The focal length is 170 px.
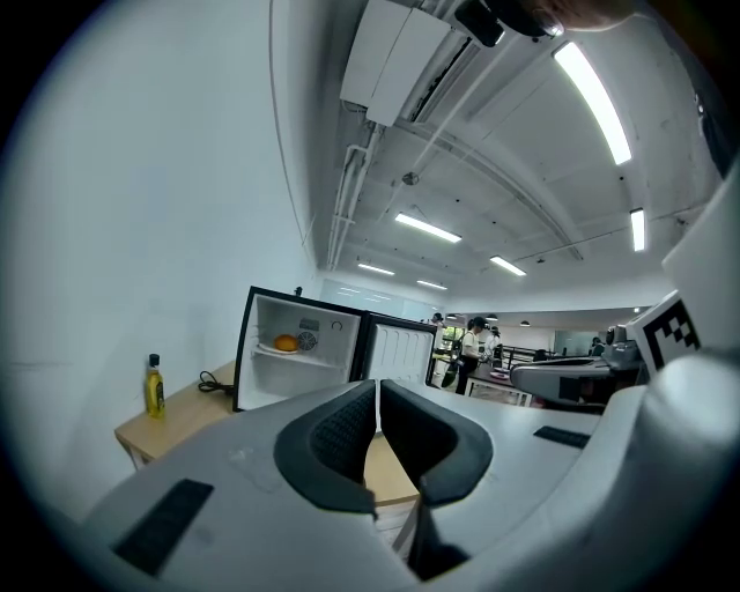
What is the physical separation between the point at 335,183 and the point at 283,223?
1821mm

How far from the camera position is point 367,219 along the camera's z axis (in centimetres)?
391.8

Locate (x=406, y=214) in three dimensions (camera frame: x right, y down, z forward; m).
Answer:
(0.473, -1.158, 2.369)

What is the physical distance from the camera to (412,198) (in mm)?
2949

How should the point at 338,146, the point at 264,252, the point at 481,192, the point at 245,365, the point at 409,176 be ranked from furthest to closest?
the point at 481,192, the point at 338,146, the point at 409,176, the point at 264,252, the point at 245,365

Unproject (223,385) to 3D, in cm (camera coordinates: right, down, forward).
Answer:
(-62.8, 38.3, 54.9)

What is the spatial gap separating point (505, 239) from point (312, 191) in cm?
402.0

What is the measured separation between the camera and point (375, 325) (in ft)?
1.821

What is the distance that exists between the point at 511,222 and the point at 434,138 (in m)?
2.638

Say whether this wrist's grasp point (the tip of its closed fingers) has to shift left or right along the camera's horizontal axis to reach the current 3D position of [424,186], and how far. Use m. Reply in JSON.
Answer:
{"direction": "right", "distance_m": 0.852}

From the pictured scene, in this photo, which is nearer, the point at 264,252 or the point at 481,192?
the point at 264,252

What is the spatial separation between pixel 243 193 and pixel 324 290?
4.278m

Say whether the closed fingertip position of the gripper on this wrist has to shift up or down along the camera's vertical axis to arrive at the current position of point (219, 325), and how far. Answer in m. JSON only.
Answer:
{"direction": "down", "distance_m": 0.106}

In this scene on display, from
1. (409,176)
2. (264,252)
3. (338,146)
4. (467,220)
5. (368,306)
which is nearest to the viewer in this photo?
(264,252)

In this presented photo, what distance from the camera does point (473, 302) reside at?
5.008 m

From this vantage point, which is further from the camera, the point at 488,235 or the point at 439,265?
the point at 439,265

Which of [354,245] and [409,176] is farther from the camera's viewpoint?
[354,245]

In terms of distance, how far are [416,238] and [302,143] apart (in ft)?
11.918

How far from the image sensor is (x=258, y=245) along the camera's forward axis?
101.8 cm

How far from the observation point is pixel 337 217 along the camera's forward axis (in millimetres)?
2586

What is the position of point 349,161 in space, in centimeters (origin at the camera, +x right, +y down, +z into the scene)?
(-24.9, -139.6, 155.9)

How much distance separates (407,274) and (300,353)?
4.808m

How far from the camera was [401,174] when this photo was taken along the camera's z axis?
2.433 meters

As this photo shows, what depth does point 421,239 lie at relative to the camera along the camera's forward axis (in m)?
4.302

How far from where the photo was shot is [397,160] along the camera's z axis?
2189mm

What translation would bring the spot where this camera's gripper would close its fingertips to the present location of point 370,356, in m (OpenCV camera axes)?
(-0.017, 0.145, 0.428)

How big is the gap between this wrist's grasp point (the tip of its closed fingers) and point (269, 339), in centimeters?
73.9
